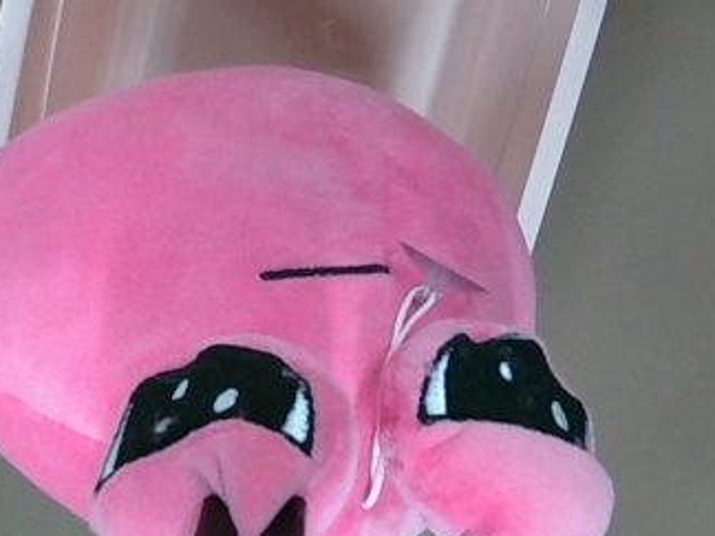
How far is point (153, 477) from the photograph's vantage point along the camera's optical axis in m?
0.154

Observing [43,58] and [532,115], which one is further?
[532,115]

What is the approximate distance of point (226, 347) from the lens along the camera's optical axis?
6.74 inches

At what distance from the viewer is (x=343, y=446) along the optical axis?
163 millimetres

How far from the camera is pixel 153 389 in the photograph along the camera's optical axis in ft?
0.548

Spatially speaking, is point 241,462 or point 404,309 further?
point 404,309

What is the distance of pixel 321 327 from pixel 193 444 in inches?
1.88

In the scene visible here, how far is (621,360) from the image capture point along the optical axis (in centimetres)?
54.5

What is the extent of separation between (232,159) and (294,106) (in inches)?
1.08

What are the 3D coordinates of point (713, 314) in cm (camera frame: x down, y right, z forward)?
(2.8, 22.2, 54.6)

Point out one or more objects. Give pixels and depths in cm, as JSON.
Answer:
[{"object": "toy", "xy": [239, 252], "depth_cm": 20.6}]

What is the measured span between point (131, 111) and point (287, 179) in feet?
0.197

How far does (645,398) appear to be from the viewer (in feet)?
1.813

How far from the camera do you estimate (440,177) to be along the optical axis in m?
0.225

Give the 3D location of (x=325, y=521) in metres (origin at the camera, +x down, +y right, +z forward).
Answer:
(0.047, -0.006, 0.161)

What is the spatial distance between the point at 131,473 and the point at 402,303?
74 millimetres

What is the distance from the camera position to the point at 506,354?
0.597ft

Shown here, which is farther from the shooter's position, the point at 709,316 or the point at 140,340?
the point at 709,316
